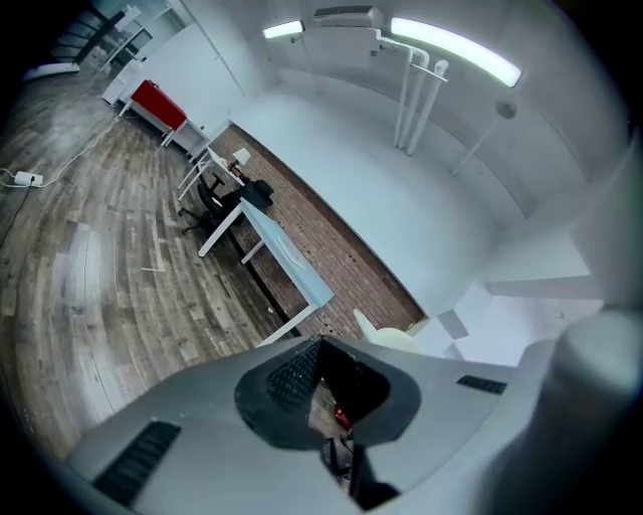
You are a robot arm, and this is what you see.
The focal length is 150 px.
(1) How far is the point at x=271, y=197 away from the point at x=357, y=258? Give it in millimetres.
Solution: It's about 1611 millimetres.
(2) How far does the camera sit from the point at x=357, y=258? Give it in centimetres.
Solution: Depth: 190.0 centimetres.
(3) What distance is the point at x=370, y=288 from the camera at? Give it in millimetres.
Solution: I'd say 1820 millimetres.
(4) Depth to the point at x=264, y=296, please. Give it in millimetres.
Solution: 2003 millimetres.
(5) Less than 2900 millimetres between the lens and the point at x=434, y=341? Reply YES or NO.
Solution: YES.
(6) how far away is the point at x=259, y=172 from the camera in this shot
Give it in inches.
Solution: Maybe 93.6 inches.
